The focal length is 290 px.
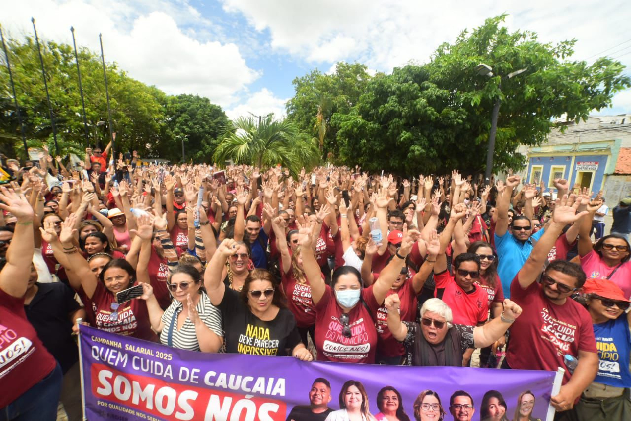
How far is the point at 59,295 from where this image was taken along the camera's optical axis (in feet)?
8.46

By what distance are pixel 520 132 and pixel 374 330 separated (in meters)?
12.0

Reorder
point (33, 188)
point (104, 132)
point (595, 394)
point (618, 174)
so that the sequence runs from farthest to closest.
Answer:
point (104, 132), point (618, 174), point (33, 188), point (595, 394)

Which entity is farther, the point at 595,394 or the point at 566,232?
the point at 566,232

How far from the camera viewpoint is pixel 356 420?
222cm

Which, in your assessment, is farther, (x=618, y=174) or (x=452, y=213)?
(x=618, y=174)

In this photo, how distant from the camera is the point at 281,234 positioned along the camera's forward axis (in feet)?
11.3

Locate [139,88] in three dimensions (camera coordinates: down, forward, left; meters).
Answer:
(-10.39, 25.05, 14.96)

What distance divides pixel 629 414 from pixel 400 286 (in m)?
1.94

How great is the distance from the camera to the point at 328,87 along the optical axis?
24484mm

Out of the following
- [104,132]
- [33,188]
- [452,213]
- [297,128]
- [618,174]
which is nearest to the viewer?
[452,213]

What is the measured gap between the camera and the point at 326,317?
2.52 metres

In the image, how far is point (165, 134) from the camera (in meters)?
35.2

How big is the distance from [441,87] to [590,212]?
9.07 metres

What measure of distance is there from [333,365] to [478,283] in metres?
1.92

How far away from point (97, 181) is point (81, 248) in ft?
12.7

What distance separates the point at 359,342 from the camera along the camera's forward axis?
2.41 m

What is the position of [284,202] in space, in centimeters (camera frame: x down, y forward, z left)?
(-17, 604, 63)

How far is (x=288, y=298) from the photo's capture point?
3232 millimetres

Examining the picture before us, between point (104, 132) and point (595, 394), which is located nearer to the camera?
point (595, 394)

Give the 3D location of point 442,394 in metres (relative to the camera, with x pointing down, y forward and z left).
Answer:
(1.37, 2.20, -0.95)

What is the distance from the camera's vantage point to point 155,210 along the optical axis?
407 centimetres

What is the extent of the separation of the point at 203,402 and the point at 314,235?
1741 mm
